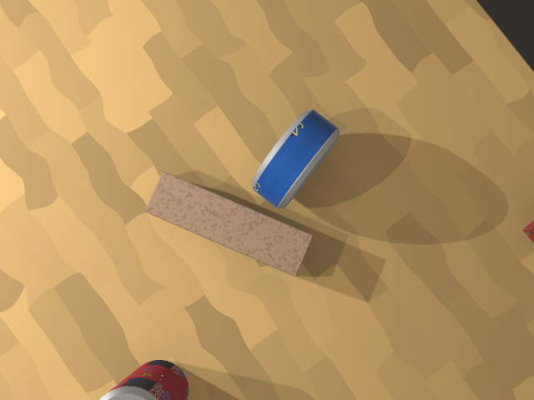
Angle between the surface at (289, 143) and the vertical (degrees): 89
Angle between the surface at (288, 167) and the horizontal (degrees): 20
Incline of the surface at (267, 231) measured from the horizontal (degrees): 0
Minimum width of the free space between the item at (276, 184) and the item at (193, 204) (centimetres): 0.9
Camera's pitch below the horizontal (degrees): 84
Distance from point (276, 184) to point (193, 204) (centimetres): 8.0
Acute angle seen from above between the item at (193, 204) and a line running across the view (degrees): 23
